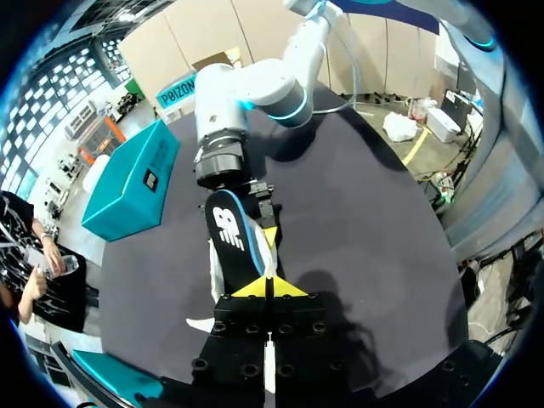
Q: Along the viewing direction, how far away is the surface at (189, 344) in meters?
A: 0.246 m
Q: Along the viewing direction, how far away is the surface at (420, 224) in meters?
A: 0.265 m
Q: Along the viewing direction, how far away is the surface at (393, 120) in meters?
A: 1.289 m
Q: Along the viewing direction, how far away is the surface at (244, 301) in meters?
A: 0.085 m
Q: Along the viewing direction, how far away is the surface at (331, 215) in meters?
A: 0.326 m
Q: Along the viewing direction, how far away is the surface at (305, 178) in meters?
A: 0.384 m
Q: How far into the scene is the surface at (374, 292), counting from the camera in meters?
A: 0.235 m
